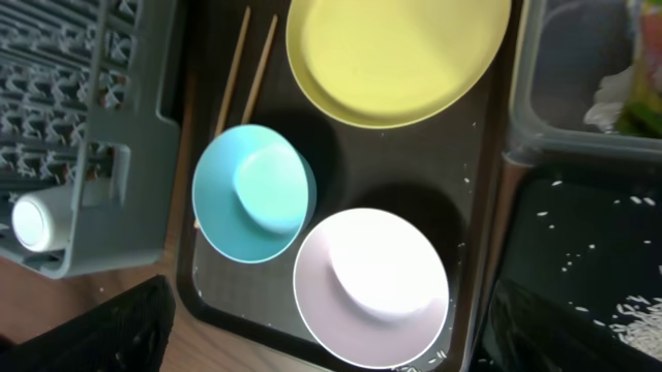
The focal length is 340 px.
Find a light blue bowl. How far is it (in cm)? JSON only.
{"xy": [253, 179], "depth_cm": 34.0}
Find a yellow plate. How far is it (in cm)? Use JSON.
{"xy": [389, 57], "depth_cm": 29.2}
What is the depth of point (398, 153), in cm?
29.0
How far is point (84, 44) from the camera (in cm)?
42.4
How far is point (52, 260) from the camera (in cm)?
33.2
